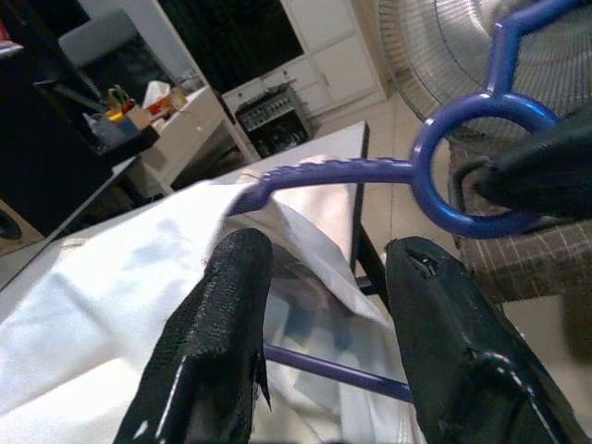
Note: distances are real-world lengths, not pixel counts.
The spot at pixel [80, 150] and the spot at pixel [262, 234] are 997 mm apart.
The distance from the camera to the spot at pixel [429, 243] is 95 mm.
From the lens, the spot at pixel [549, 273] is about 588 mm away.
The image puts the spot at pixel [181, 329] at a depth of 63 mm.
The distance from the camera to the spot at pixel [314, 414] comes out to 190 mm.
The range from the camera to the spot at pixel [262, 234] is 104 mm.
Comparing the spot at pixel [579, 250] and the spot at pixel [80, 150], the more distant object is the spot at pixel [80, 150].
